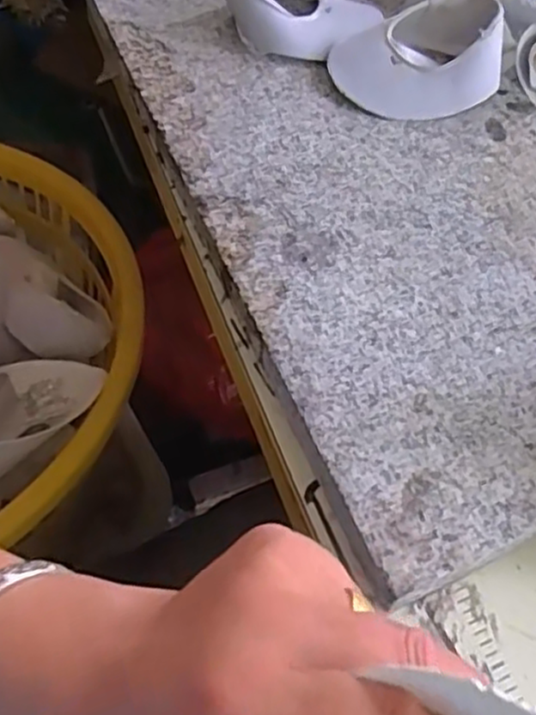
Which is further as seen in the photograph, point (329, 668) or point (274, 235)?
point (274, 235)

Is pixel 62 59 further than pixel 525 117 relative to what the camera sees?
Yes

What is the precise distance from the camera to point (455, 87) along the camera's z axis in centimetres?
51.2

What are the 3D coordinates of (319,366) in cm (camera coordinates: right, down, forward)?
(2.8, 0.5, 37.5)

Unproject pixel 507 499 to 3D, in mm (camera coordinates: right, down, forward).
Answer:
(116, 68, 334)

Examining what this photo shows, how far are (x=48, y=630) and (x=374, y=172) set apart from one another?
344 millimetres

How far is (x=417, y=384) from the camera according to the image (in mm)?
370

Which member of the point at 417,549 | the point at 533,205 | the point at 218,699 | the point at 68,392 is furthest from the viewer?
the point at 68,392

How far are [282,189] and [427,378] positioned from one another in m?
0.169

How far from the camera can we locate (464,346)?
38.5 cm

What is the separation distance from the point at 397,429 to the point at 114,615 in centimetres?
16.4

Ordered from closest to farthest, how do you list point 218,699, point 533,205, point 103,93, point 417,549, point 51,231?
point 218,699
point 417,549
point 533,205
point 51,231
point 103,93

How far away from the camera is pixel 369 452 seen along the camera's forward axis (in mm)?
347

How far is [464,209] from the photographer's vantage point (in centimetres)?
45.1

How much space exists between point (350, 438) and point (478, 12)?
0.405 meters

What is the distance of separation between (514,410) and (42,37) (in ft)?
5.121

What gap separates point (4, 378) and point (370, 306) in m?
0.325

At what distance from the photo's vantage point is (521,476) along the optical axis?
1.118 feet

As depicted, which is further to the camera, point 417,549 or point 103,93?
point 103,93

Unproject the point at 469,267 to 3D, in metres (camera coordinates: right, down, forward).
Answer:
(0.127, -0.057, 0.422)

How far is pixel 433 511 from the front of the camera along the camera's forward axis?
1.084ft

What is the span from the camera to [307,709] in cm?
17.8

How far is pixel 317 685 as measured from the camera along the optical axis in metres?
0.183
